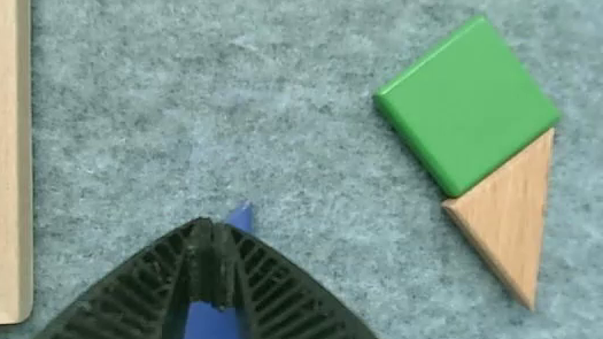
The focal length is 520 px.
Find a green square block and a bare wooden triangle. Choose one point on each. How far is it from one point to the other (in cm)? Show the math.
Green square block: pixel (466, 106), depth ~ 13.5 cm
Bare wooden triangle: pixel (500, 215), depth ~ 13.4 cm
Gap across the image ~ 2.9 cm
Depth gap = 13.5 - 13.4 = 0.1 cm
Total distance = sqrt(gap across the image**2 + depth gap**2) = sqrt(2.9**2 + 0.1**2) = 2.9 cm
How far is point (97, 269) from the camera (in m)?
0.144
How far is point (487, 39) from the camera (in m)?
0.136
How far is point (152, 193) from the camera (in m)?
0.144
